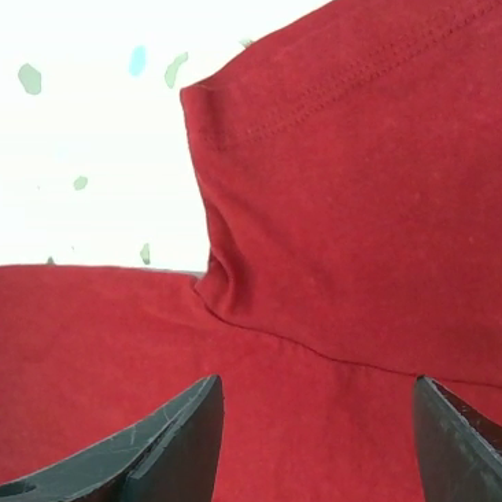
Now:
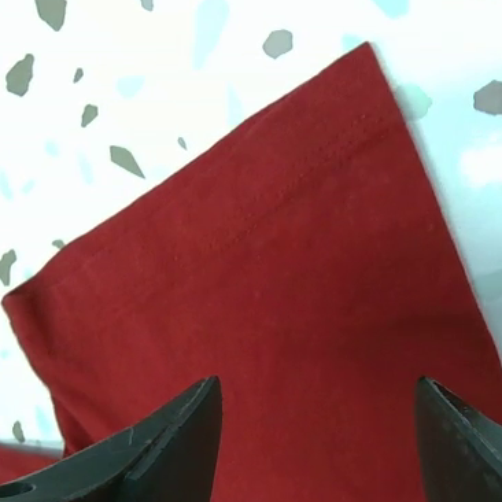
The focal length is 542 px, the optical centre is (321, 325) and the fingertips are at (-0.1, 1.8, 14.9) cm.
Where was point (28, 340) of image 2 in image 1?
[197, 138]
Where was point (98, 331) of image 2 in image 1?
[274, 130]
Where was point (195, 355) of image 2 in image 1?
[381, 156]
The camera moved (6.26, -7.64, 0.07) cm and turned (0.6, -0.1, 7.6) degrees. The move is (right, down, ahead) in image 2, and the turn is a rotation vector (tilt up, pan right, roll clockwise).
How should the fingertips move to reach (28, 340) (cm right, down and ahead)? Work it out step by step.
Same point in image 1: (197, 138)
Lens distortion: small
Without the rotation = (197, 138) rotated by (-0.6, 0.1, -7.6) degrees = (175, 162)
Disparity in y = 162 − 340 = -178 px
Pixels from centre = 162 − 325 = -163 px
Depth = (focal length × move down − pixels from centre × move ahead) / disparity = (542 × (-7.64) − (-163) × 0.07) / (-178) = (-4140.88 − (-11.41)) / (-178) = -4129.47 / (-178) = 23.2 cm
Right of the camera ≈ -12.7 cm
Down from the camera ≈ 0.7 cm
Offset = (right, down, depth) − fingertips = (-12.7, 0.7, 23.2) − (-0.1, 1.8, 14.9) = (-12.6, -1.1, 8.3) cm
Would the fingertips close on that exact spot? no
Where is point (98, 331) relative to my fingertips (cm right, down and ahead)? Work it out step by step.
Same point in image 1: (274, 130)
Lens distortion: small
Without the rotation = (274, 130) rotated by (-0.6, 0.1, -7.6) degrees = (250, 144)
Disparity in y = 144 − 331 = -187 px
Pixels from centre = 144 − 325 = -181 px
Depth = (focal length × move down − pixels from centre × move ahead) / disparity = (542 × (-7.64) − (-181) × 0.07) / (-187) = (-4140.88 − (-12.67)) / (-187) = -4128.21 / (-187) = 22.1 cm
Right of the camera = (x − centre x) × depth / focal length = (98 − 321) × 22.1 / 542 = -9.1 cm
Down from the camera = (y − centre y) × depth / focal length = (331 − 325) × 22.1 / 542 = 0.2 cm
Offset = (right, down, depth) − fingertips = (-9.1, 0.2, 22.1) − (-0.1, 1.8, 14.9) = (-9.0, -1.6, 7.2) cm
Would the fingertips close on that exact spot? no
